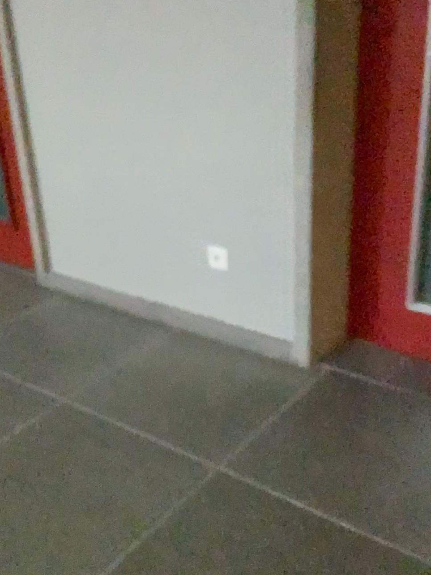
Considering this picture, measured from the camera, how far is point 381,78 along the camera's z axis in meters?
2.39

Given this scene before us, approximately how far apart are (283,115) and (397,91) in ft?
1.24

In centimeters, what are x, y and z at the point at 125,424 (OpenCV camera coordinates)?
(-30, 45, 239)

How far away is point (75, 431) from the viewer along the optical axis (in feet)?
7.75

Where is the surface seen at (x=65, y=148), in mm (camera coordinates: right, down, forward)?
(-640, -591, 3075)

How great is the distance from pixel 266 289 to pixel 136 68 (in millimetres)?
955

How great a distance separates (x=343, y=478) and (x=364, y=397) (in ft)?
1.45

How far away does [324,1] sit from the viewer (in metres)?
2.17

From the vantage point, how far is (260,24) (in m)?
2.31

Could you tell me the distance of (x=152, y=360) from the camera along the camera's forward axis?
277 centimetres

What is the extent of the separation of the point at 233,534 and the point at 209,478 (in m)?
0.24

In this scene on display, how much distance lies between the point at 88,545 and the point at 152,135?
1.53 meters

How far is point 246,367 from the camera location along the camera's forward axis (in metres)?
2.70

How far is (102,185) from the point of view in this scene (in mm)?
3018

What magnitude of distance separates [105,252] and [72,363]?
60cm

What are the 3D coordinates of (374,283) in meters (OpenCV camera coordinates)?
(0.59, -0.02, 2.68)

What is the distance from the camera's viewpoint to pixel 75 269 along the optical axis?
10.9 ft

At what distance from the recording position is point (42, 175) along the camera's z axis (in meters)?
3.23
